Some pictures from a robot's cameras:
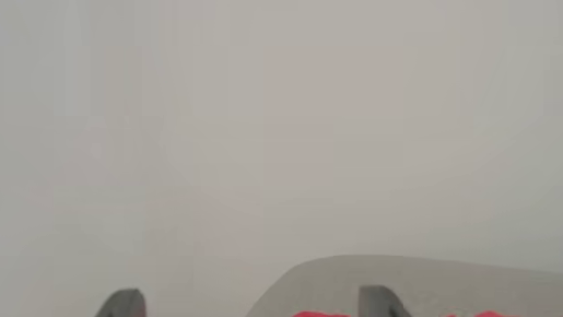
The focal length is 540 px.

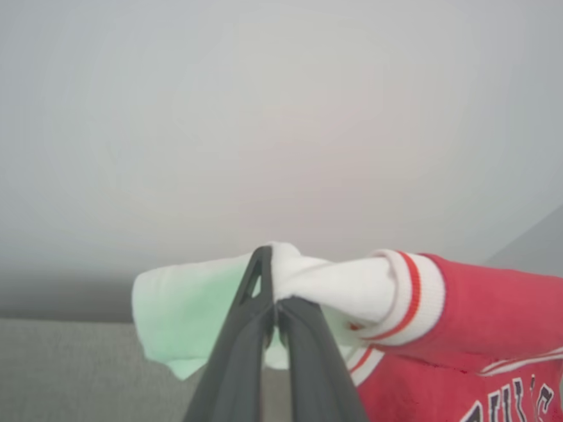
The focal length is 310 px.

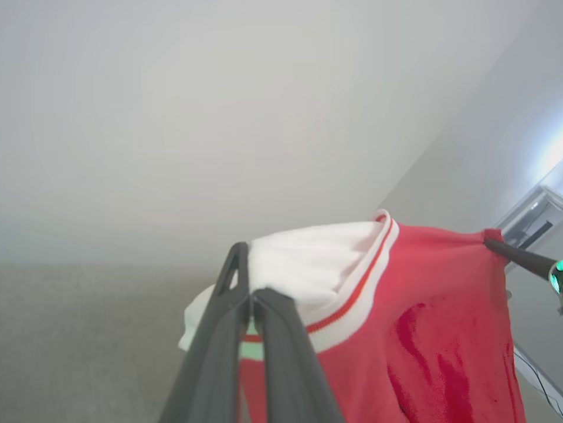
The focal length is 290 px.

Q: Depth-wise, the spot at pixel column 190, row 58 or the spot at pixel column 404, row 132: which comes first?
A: The spot at pixel column 190, row 58
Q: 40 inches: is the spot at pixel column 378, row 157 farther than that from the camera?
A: No
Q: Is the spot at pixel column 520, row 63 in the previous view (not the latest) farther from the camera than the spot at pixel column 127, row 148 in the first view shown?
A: No
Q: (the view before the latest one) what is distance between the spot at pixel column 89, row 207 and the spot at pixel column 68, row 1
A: 7.5 inches
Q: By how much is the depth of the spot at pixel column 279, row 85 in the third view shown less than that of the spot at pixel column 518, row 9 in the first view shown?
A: 8.4 inches
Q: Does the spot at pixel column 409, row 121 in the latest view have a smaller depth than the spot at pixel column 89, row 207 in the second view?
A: No
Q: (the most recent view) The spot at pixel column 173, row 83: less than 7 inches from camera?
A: No
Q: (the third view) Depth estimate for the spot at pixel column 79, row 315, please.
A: 9.0 inches
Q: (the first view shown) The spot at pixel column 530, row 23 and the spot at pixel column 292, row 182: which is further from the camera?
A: The spot at pixel column 292, row 182
